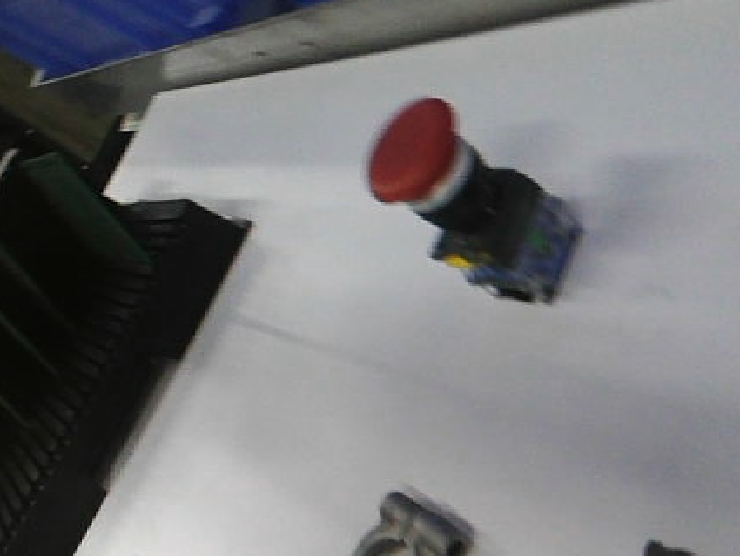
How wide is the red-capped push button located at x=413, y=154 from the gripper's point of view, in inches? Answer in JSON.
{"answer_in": 1.4}

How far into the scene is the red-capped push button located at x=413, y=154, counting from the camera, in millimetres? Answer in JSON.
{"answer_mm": 277}

